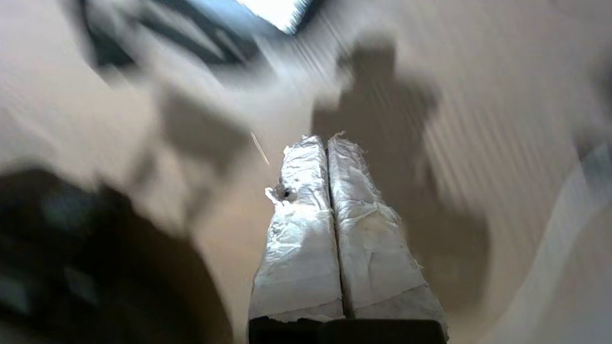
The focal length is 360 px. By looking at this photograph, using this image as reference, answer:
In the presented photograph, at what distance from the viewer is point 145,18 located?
1.476 ft

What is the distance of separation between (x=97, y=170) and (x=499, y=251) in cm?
61.3

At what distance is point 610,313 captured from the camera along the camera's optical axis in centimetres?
54.7

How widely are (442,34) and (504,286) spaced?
1.277 feet

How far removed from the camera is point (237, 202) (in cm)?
53.2

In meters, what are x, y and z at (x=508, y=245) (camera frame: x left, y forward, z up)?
(-0.299, 0.538, -0.108)

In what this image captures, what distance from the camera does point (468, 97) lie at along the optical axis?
473 millimetres

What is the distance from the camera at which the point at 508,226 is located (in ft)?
1.735

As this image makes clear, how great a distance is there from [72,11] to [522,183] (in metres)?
0.648

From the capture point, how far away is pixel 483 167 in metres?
0.503

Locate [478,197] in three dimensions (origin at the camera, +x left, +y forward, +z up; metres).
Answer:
(-0.244, 0.516, -0.036)

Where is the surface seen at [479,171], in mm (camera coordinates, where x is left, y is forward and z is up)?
(-241, 505, 0)

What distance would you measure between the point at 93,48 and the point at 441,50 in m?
0.455

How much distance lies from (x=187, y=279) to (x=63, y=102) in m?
0.325

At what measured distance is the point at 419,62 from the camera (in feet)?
1.514

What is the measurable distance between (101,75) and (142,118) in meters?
0.077

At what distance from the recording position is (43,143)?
512 millimetres

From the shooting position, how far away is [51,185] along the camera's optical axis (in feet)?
1.728
